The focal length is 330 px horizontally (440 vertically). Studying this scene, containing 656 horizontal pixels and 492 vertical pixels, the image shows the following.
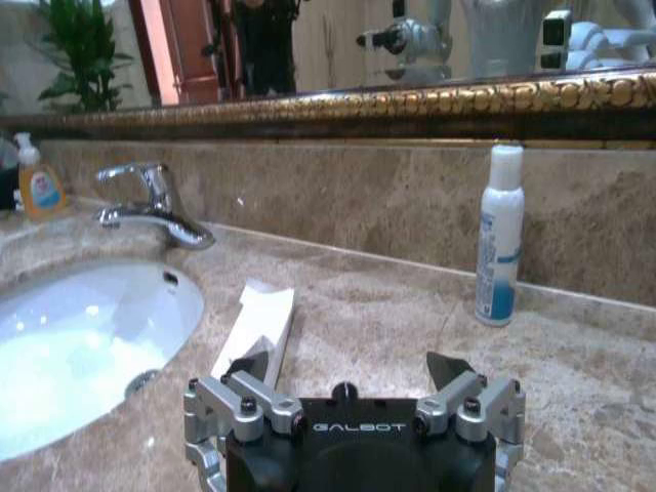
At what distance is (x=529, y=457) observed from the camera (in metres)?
0.244

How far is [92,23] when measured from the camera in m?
1.023

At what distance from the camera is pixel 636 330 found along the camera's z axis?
32.6 centimetres

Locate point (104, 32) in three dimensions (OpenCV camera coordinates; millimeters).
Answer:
(-722, -529, 1059)

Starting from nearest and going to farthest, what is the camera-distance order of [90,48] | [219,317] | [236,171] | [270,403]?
1. [270,403]
2. [219,317]
3. [236,171]
4. [90,48]

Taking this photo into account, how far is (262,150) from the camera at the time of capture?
21.97 inches

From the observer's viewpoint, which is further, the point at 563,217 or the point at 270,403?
the point at 563,217

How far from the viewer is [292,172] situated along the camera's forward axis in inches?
21.22

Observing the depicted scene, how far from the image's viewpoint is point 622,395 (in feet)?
0.900

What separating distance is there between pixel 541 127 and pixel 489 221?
104 mm

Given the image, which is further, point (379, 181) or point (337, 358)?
point (379, 181)

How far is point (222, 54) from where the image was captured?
1.510 metres

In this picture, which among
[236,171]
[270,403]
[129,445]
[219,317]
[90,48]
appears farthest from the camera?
[90,48]

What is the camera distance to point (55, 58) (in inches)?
41.48

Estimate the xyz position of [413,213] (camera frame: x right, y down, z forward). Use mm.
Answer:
(113, -40, 452)

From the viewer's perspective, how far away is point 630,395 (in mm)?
274

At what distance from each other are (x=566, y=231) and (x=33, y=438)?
0.582 metres

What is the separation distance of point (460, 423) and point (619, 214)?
0.331 meters

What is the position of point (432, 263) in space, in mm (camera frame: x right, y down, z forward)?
(140, 11, 458)

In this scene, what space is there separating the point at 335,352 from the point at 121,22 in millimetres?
1644

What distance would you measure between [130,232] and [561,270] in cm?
76.2

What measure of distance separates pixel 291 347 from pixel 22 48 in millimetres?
1446

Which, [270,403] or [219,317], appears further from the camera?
[219,317]
